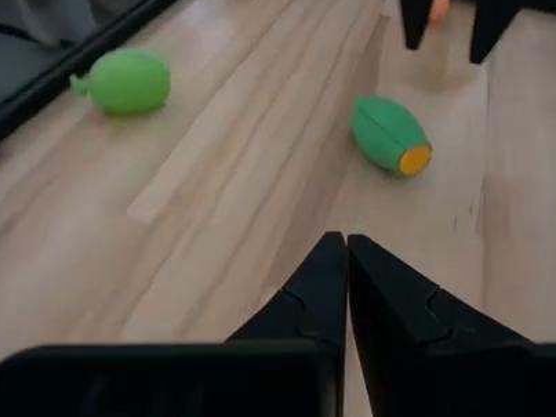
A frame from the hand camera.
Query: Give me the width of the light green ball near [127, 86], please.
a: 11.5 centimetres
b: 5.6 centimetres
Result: b
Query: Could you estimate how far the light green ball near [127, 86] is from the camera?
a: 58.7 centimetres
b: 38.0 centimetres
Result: b
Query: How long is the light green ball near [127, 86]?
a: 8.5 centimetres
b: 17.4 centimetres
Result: a
